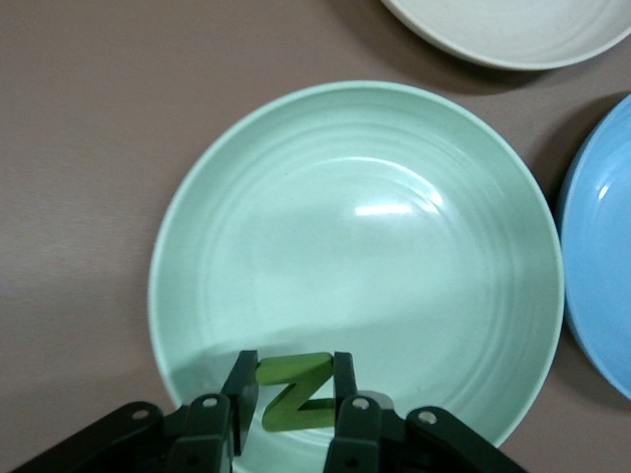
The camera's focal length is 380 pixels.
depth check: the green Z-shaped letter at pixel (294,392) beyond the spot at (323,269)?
No
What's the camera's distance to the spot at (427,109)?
182 mm
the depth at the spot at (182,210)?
164 mm
